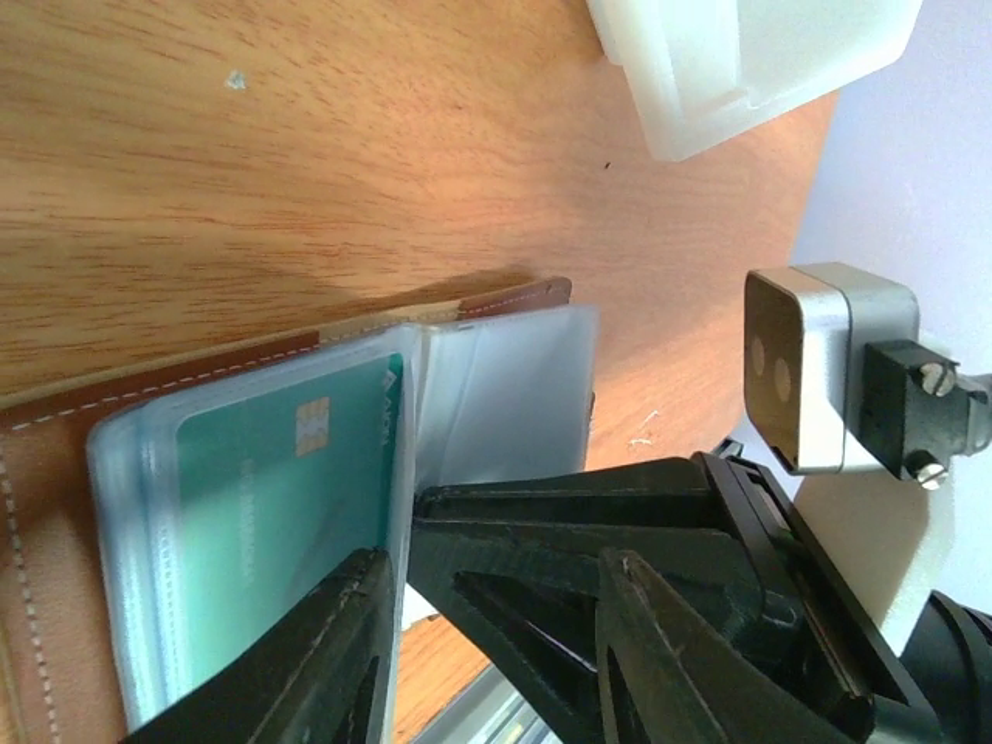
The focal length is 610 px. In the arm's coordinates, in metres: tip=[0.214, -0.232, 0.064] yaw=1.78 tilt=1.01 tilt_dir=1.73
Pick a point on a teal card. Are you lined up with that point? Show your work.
Teal card: pixel (284, 468)
Where the gripper would land if lowered straight down: (294, 479)
Offset right in the image ≈ -0.001 m
Offset up in the image ≈ 0.003 m
Image right, in the arm's axes = (cos(yaw), sin(yaw)) = (cos(1.78), sin(1.78)) = (-0.208, 0.978)
Image up, in the arm's axes = (-sin(yaw), cos(yaw)) = (-0.978, -0.208)
Move = offset right * image right + offset up * image up = -0.001 * (-0.208, 0.978) + 0.003 * (-0.978, -0.208) = (-0.003, -0.002) m
Goal = tip + move = (0.214, -0.232) + (-0.003, -0.002) = (0.211, -0.234) m
Length of the move = sqrt((-0.003)^2 + (-0.002)^2) = 0.004 m
Lined up (within 0.02 m)? 0.004 < 0.02, so yes
